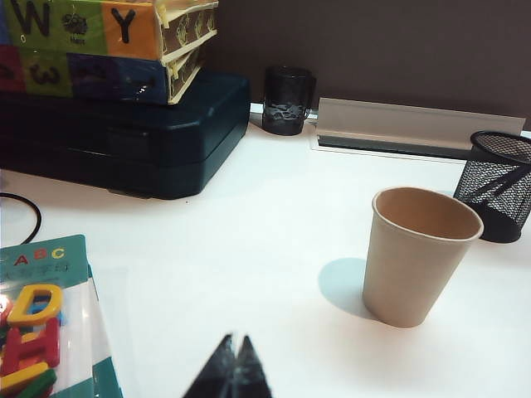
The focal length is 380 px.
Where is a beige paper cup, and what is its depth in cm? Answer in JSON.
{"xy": [419, 253], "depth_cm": 25.3}
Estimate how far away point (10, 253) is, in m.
0.29
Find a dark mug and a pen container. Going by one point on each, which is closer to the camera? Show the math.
Dark mug: at (288, 99), depth ≈ 61.9 cm
Pen container: at (502, 186), depth ≈ 39.1 cm
Comparison: 39.1 < 61.9
Closer: pen container
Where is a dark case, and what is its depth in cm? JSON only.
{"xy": [125, 137], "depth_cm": 39.2}
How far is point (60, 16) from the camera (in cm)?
37.0
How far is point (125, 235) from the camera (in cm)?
36.6
